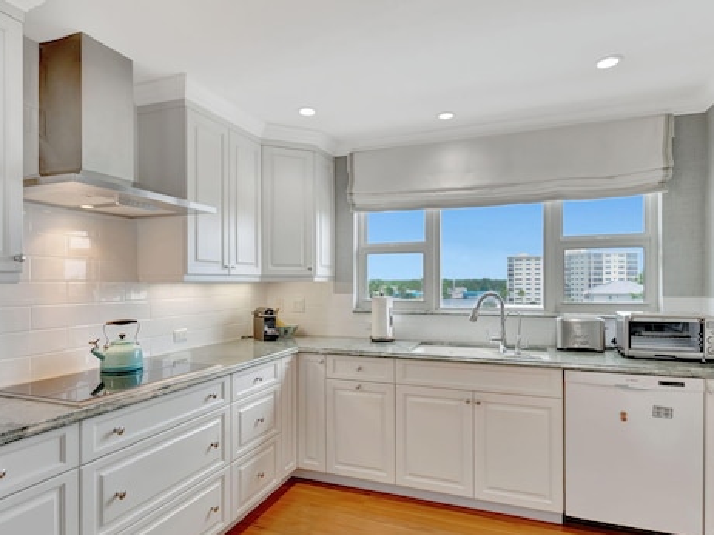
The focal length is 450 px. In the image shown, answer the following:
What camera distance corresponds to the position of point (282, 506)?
2672 mm

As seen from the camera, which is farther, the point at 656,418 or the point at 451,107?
the point at 451,107

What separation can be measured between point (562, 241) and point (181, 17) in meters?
2.57

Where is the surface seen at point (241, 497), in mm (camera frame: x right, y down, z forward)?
(-619, 1230, 2391)

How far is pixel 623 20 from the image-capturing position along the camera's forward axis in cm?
187

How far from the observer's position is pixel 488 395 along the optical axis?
8.38ft

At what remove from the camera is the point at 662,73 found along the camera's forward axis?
2346 millimetres

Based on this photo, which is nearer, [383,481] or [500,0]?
[500,0]

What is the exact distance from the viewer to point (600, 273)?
2.99 m

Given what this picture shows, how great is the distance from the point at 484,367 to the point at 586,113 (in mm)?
1699

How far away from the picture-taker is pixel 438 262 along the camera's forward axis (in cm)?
339

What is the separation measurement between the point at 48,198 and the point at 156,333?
1.00 m

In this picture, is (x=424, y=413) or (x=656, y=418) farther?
(x=424, y=413)

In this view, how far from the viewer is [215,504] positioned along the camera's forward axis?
220cm

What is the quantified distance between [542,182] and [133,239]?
2531 mm

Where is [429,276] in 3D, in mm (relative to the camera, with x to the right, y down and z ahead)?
(543, 73, 3397)

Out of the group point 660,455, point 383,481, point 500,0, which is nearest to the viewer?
point 500,0

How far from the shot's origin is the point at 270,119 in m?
3.02

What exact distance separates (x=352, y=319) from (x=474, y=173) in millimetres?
1398

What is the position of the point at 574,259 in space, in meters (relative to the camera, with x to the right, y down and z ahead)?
(1.47, -0.05, 3.06)

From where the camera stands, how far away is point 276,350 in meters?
2.78

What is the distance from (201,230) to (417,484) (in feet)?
6.45

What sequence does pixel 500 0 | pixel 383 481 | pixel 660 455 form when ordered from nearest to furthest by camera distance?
1. pixel 500 0
2. pixel 660 455
3. pixel 383 481
